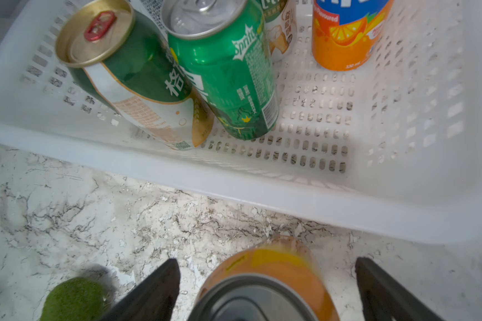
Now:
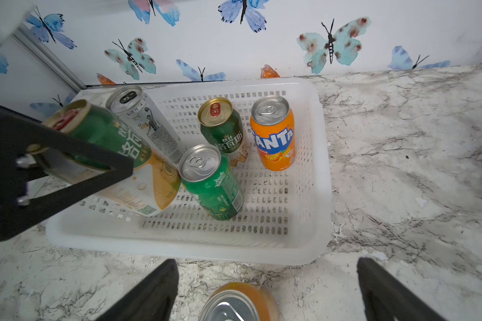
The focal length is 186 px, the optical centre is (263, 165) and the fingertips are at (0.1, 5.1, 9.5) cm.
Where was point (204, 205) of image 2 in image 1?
[215, 106]
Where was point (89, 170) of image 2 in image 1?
out of view
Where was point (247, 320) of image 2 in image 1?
out of view
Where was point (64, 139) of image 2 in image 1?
out of view
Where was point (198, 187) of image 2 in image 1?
[200, 56]
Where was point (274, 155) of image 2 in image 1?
[350, 27]
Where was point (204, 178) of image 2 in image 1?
[213, 29]
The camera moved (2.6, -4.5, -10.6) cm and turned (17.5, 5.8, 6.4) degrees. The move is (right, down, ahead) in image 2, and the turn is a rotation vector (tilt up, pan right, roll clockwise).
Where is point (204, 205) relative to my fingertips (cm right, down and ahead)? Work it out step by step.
In image 1: (215, 106)
Lens distortion: small, but non-square pixels can throw off triangulation
Depth by eye ~ 25.0 cm
Right of the camera ~ -7.9 cm
Down from the camera ~ 5.1 cm
From the fingertips = (right, down, depth) - fingertips = (-7.9, 5.1, 25.0) - (0.1, 5.1, 9.5) = (-8.0, 0.0, 15.5) cm
Would closing now pinch that exact spot? no
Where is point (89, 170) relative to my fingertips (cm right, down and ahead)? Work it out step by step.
In image 1: out of view, so can't triangulate
Depth by eye ~ 14.2 cm
Right of the camera = (x - centre x) * depth / focal length = (89 - 263) * 14.2 / 186 = -13.3 cm
Down from the camera = (y - centre y) * depth / focal length = (170 - 165) * 14.2 / 186 = 0.4 cm
From the fingertips = (right, down, depth) - fingertips = (-13.3, 0.4, 14.2) - (0.1, 5.1, 9.5) = (-13.4, -4.7, 4.7) cm
Would closing now pinch that exact spot? no
